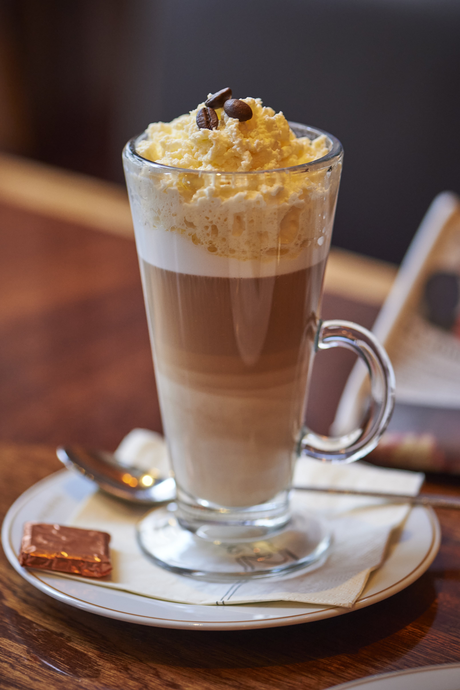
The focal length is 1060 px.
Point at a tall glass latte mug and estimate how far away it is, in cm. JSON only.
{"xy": [240, 358], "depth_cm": 37.1}
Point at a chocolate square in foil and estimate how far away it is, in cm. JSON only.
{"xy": [65, 549], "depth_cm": 36.9}
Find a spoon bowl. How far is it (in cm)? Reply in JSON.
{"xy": [118, 476], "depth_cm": 43.2}
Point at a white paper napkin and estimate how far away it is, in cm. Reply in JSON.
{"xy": [309, 587], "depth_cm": 35.7}
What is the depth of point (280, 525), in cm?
39.8
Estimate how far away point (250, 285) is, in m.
0.359
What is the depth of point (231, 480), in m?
0.390
